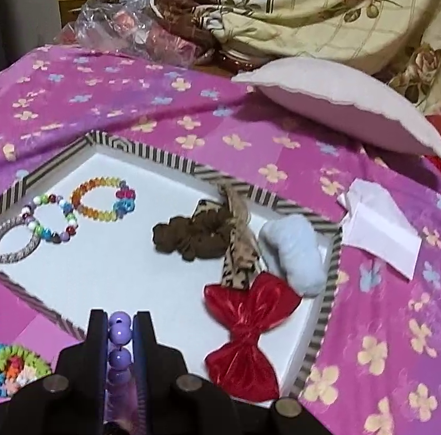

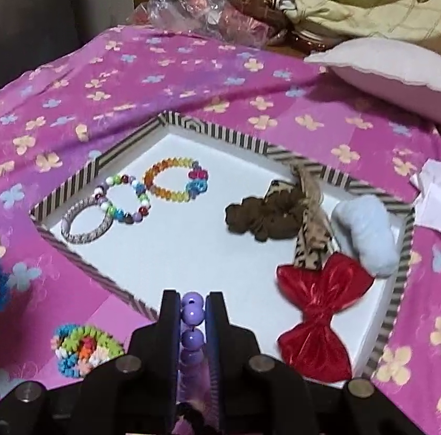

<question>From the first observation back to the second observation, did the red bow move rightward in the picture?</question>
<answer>yes</answer>
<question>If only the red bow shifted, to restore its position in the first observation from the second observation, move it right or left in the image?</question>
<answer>left</answer>
